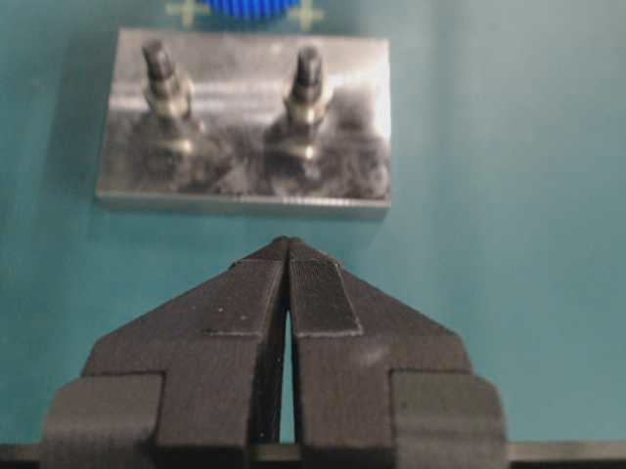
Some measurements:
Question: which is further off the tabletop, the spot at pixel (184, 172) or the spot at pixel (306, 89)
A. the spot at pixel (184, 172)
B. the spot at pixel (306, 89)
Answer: B

